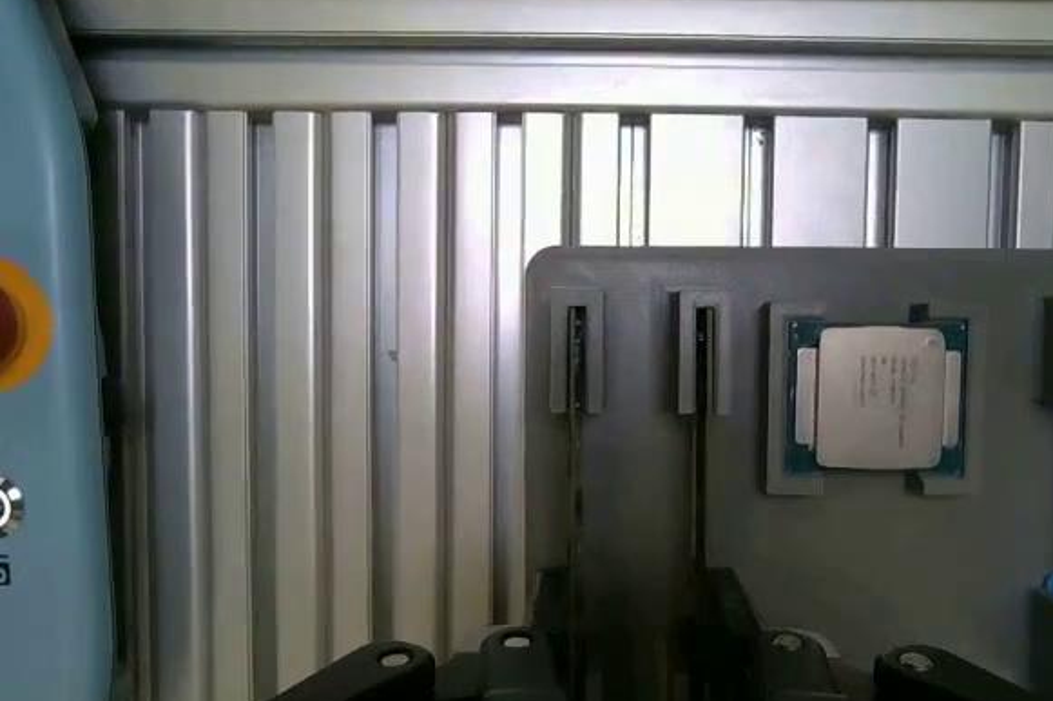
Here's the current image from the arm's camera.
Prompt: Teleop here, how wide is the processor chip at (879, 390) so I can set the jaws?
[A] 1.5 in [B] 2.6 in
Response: A

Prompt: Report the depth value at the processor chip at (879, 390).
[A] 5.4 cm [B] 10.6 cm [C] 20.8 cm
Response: C

